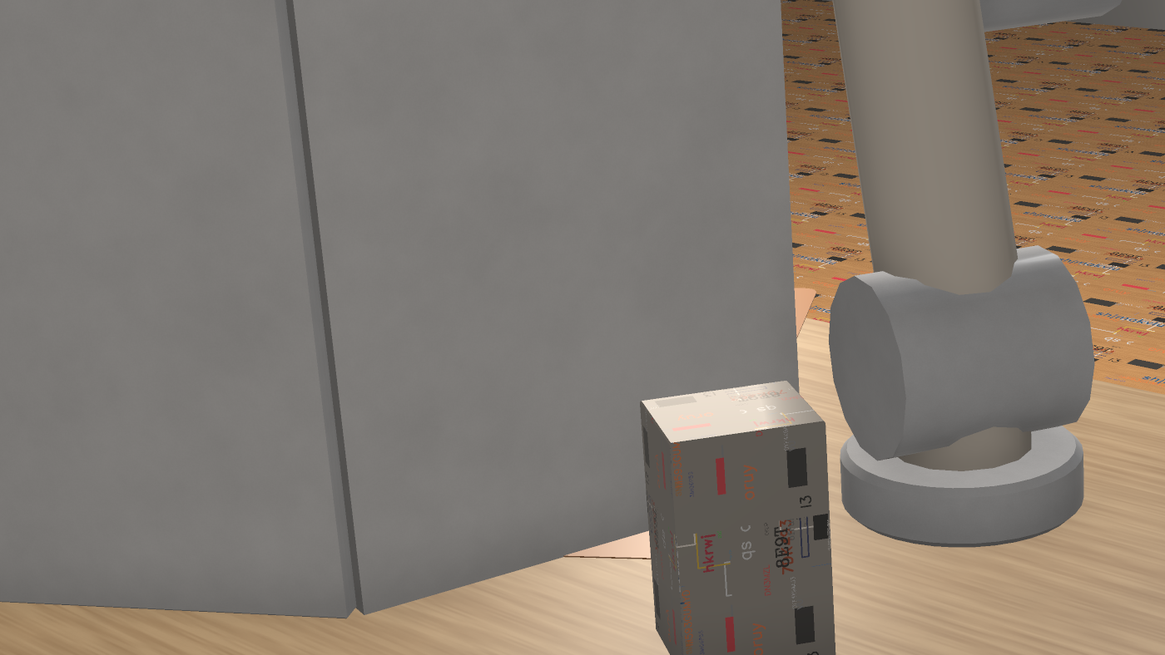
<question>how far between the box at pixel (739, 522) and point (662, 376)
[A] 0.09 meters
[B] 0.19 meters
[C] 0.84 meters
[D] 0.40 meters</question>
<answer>B</answer>
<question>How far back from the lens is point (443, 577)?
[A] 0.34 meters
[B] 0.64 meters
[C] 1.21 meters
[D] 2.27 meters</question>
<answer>C</answer>
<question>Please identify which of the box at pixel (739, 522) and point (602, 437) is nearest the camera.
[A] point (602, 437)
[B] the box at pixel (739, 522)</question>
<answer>B</answer>
